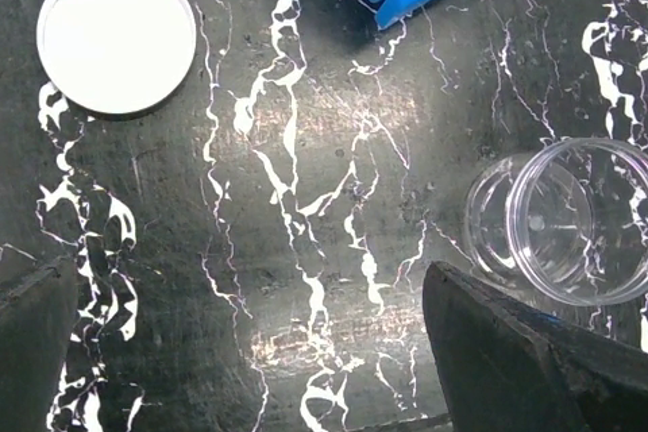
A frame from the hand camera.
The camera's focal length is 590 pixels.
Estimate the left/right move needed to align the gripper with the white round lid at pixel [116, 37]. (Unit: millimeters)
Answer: Roughly 75 mm to the left.
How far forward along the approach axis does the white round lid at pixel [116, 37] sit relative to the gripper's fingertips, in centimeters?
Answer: 19.5 cm in the pointing direction.
